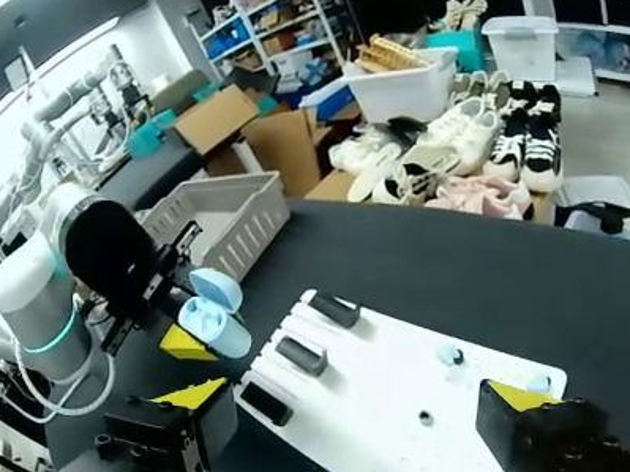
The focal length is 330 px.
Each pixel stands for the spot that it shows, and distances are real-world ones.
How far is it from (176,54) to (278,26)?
1.90 m

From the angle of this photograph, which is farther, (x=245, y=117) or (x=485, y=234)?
(x=245, y=117)

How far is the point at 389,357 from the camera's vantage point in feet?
0.94

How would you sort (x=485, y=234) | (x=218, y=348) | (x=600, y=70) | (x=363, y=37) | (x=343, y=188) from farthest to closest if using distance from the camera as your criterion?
(x=363, y=37) → (x=600, y=70) → (x=343, y=188) → (x=485, y=234) → (x=218, y=348)

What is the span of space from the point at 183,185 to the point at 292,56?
11.190 ft

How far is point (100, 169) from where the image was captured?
2840 millimetres

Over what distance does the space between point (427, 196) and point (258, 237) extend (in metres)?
0.51

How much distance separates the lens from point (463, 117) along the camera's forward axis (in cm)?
85.7

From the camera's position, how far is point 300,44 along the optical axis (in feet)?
11.19

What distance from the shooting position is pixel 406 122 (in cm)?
89.5

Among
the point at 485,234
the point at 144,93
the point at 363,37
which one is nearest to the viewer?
the point at 485,234

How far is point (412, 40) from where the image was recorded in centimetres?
145.4

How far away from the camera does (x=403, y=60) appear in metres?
1.13

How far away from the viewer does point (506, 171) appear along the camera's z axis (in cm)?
71.9

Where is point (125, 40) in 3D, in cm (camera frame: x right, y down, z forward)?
(-274.4, -277.2, 354.2)

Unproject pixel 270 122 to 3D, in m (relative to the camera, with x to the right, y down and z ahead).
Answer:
(-0.239, -0.592, 1.658)

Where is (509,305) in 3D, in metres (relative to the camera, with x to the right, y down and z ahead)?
(0.185, 0.065, 0.275)

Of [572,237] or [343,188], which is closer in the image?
[572,237]

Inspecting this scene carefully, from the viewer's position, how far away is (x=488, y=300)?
0.953 feet

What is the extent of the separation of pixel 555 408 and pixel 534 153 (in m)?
0.81

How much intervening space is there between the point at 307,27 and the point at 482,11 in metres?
2.56

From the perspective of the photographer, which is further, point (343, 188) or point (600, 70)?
point (600, 70)

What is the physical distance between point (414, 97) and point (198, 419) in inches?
47.33
